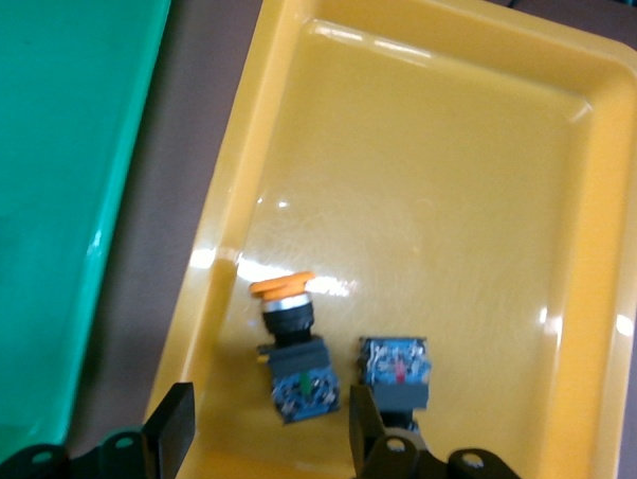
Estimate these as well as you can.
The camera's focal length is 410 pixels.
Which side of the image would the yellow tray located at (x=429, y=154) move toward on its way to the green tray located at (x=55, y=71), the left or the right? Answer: left
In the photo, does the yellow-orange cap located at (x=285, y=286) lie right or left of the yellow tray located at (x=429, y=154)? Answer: left
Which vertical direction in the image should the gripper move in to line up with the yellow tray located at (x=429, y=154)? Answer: up
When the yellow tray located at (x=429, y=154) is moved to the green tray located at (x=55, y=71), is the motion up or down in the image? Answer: up
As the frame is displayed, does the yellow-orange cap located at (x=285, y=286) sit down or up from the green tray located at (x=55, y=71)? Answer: down
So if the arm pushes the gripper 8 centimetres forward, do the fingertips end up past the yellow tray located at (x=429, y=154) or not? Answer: no
